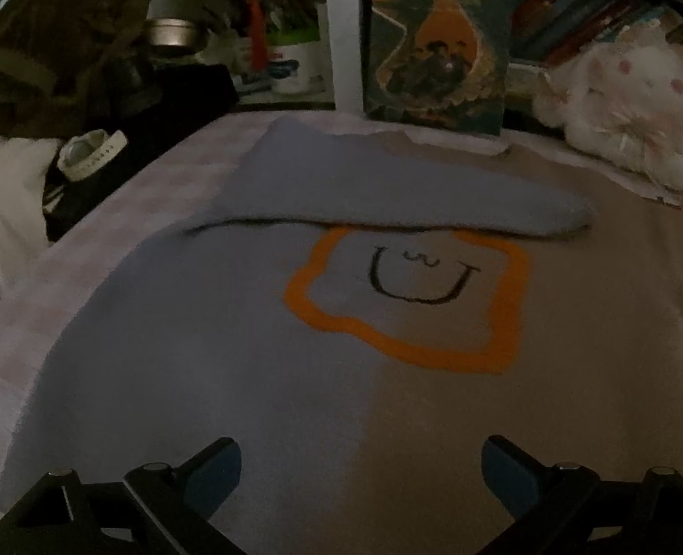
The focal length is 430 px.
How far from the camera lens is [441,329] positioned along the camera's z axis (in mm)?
221

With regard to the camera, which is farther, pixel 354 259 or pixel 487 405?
pixel 354 259

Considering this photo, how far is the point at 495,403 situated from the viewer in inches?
7.14

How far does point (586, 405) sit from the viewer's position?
17.5 cm

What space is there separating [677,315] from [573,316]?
8.0cm

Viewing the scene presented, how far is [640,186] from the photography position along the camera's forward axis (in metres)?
0.37

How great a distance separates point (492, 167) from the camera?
37.4cm

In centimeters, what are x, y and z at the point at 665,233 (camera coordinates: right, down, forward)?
(26.6, -4.6, 28.7)

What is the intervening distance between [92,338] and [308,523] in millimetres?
159

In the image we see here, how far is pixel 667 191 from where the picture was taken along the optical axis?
1.189ft

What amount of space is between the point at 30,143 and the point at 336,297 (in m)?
0.46

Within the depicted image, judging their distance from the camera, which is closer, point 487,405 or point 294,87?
point 487,405

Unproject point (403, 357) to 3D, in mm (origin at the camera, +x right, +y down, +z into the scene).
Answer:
(30, 38, 205)

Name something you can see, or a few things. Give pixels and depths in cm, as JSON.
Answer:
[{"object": "book", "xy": [436, 35], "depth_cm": 42.1}, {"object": "sweater", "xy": [361, 344], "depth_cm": 21.1}, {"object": "pale bed cover", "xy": [88, 262], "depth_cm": 31.8}, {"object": "white plush rabbit", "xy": [646, 105], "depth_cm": 34.1}]

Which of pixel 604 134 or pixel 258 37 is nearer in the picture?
pixel 604 134

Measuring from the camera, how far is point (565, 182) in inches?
13.62

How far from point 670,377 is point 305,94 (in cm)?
57.6

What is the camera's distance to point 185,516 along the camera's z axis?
0.07m
